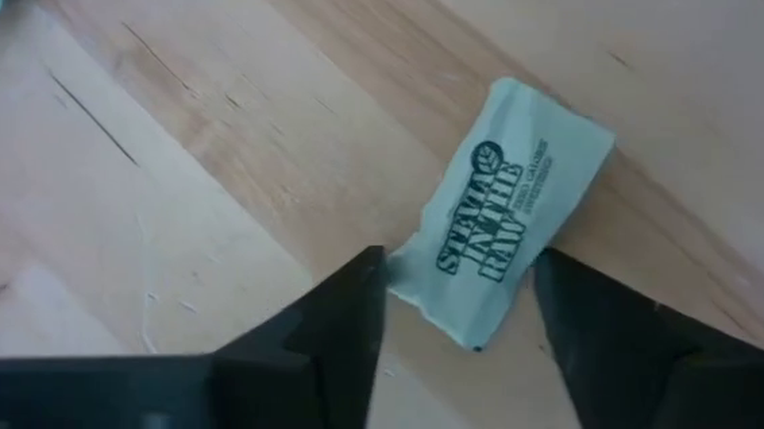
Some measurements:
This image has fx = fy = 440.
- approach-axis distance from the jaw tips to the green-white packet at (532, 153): 5 mm
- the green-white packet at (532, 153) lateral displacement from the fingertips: 16 mm right
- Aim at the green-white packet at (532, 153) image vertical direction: Up
